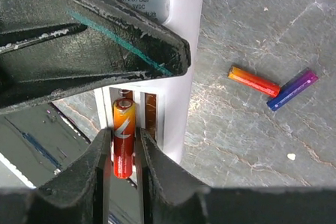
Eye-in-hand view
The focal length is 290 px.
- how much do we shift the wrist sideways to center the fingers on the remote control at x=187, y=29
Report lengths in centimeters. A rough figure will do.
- 2 cm to the right
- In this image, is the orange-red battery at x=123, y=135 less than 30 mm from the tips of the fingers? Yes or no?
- Yes
